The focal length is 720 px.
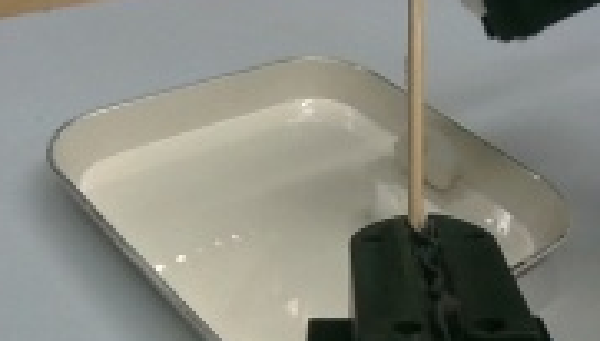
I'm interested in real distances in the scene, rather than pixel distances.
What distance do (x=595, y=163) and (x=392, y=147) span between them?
0.095m

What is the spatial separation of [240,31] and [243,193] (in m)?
0.144

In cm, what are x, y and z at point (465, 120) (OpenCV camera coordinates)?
(7.9, -2.3, 34.3)

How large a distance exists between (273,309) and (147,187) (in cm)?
7.7

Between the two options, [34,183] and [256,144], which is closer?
[34,183]

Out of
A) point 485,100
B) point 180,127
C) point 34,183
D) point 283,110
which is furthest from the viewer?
point 485,100

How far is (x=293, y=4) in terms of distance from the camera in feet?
1.410

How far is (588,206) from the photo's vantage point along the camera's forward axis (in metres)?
0.296

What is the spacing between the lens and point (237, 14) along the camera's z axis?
0.410 metres

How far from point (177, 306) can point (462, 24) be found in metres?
0.292

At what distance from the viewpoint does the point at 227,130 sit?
0.311 metres

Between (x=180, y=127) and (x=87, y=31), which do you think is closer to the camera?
(x=180, y=127)

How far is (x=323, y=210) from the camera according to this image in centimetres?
27.4

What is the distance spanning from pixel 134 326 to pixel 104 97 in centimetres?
13.8

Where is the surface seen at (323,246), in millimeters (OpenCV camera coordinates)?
(9, 28, 256)

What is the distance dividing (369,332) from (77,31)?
332 millimetres

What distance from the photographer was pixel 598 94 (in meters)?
0.382

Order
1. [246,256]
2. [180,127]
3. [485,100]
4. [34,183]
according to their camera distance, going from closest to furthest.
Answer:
[246,256]
[34,183]
[180,127]
[485,100]

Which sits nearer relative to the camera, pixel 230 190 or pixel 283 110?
pixel 230 190

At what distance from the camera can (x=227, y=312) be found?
226 millimetres

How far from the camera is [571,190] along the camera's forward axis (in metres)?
0.306

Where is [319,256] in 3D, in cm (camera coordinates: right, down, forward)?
(0.7, 3.1, 25.2)

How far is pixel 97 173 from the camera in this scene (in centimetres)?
27.7
